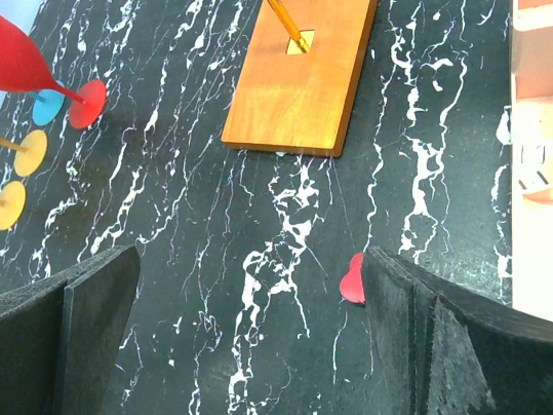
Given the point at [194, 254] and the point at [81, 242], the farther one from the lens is the point at [81, 242].
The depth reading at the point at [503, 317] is 0.079 m.
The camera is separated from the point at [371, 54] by 0.366 m.
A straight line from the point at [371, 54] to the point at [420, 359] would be 0.323 m long.
